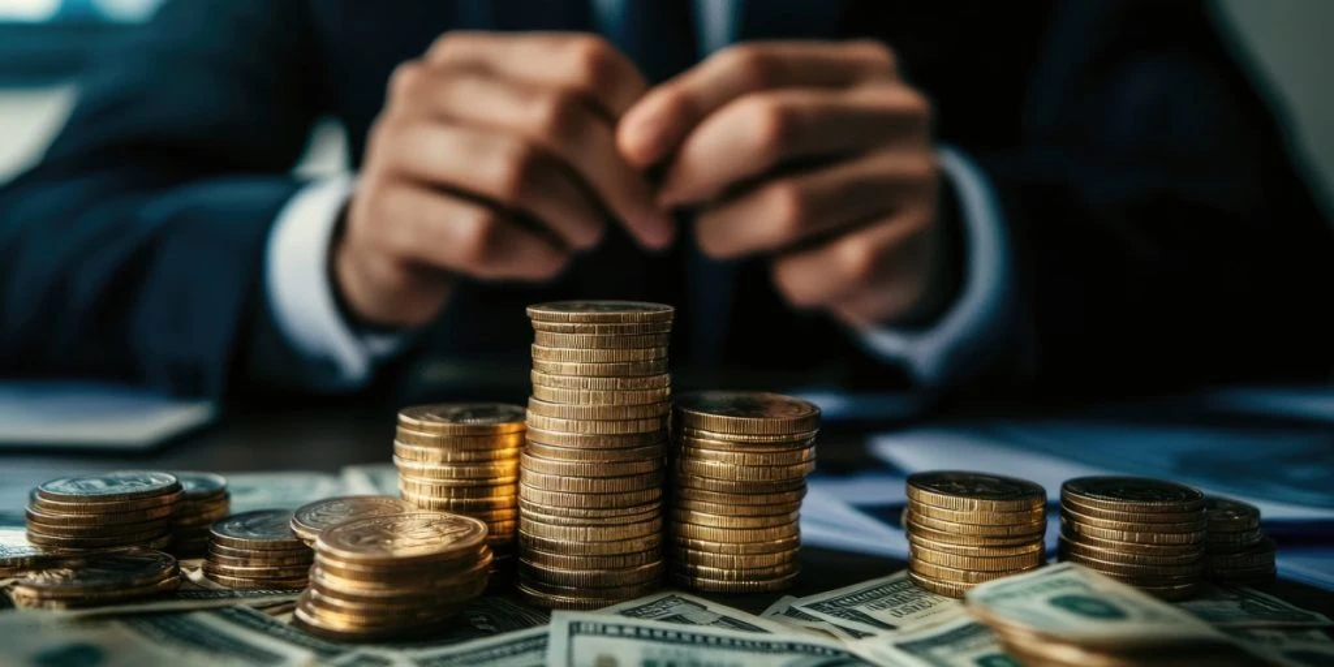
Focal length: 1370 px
Determine the physical width of the coin pile at <596, 454>.
about 0.9 in
What is the maximum extent of the coin pile at <596, 454>?
about 2.1 in
Next: overall length of the shiny brass coin at <601, 313>.
about 1.0 in
